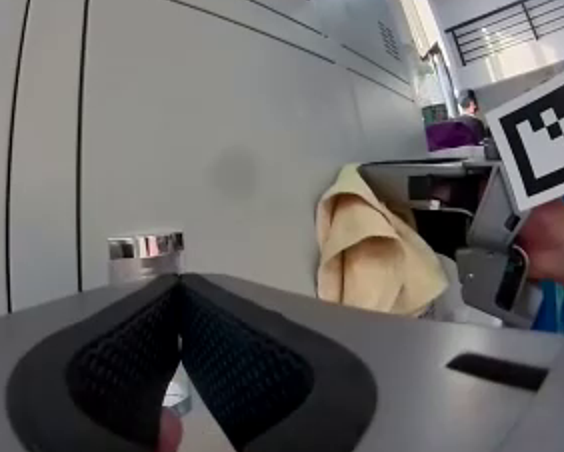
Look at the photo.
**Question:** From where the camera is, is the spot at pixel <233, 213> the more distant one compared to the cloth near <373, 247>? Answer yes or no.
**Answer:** No.

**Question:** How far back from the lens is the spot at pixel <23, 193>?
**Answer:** 9.4 cm.

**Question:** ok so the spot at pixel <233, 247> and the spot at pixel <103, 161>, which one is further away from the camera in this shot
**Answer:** The spot at pixel <233, 247>.

